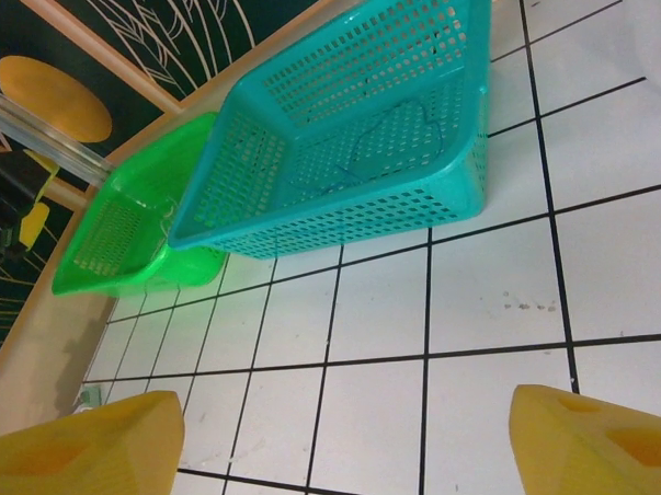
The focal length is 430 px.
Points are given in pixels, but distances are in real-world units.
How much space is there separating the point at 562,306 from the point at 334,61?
1.208 feet

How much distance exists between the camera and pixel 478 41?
0.297m

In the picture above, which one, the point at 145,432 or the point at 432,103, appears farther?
the point at 432,103

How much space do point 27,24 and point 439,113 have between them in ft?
1.898

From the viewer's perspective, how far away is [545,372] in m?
0.268

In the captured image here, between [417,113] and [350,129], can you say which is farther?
[350,129]

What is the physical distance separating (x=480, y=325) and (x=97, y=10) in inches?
23.93

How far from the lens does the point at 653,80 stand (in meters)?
0.208

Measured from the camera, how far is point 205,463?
16.64 inches

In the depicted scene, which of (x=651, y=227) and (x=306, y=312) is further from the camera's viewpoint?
(x=306, y=312)

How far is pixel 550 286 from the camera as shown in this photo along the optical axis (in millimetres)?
292

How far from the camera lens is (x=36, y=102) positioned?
73.2 centimetres

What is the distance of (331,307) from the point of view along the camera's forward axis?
0.415 metres

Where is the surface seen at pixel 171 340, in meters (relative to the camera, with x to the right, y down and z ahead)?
(-0.211, 0.123, 0.575)

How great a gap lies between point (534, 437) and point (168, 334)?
1.883ft

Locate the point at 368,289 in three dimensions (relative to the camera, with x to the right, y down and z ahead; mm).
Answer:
(35, 38, 396)

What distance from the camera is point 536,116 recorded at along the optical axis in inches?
14.50

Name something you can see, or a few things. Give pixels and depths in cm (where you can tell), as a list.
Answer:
- teal basket (345,217)
- table (489,291): 31.9 cm
